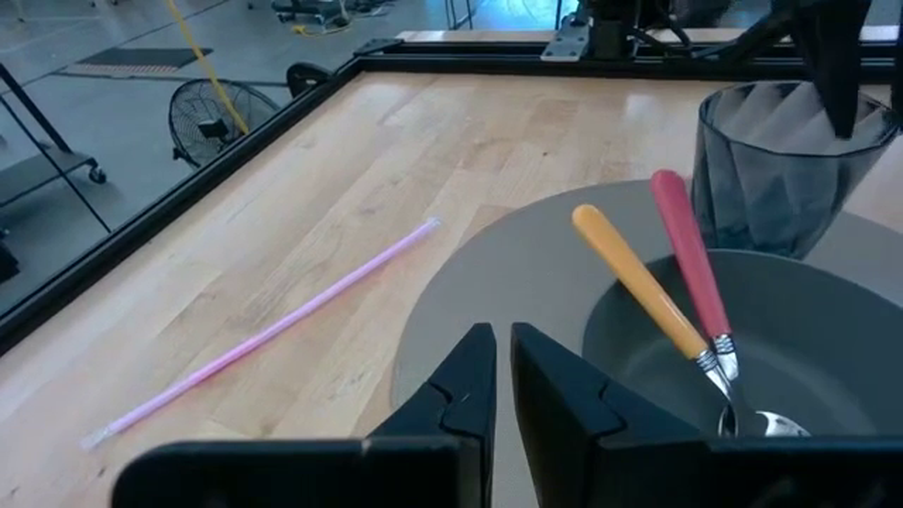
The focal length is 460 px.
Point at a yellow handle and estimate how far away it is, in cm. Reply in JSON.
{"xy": [594, 226], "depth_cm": 24.5}
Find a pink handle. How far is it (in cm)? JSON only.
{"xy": [669, 191], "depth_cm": 25.3}
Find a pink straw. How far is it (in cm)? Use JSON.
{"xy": [143, 411], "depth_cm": 29.6}
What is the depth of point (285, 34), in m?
4.191
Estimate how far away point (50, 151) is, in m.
2.712
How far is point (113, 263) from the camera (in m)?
0.423
